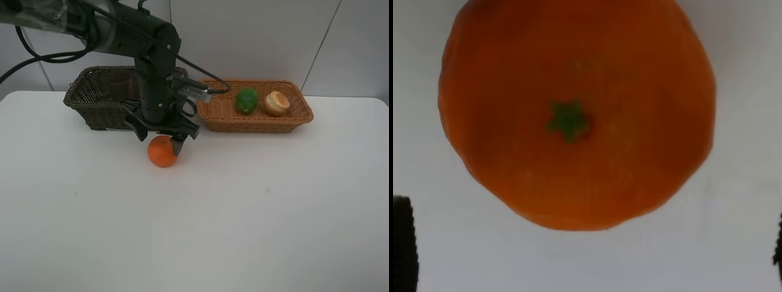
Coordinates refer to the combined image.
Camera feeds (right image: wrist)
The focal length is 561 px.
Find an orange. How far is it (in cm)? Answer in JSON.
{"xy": [577, 89], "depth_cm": 12.8}
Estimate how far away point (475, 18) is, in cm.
13.6
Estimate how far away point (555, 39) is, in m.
0.126
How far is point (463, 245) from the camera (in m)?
0.206
